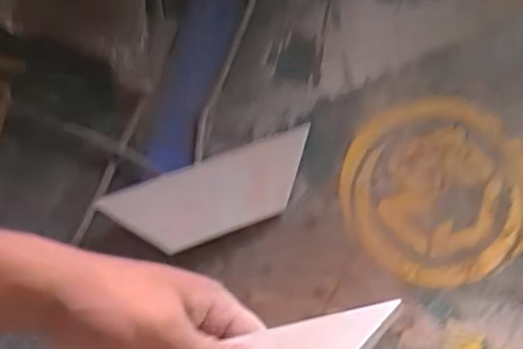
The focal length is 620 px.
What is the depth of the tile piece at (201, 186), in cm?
51.0
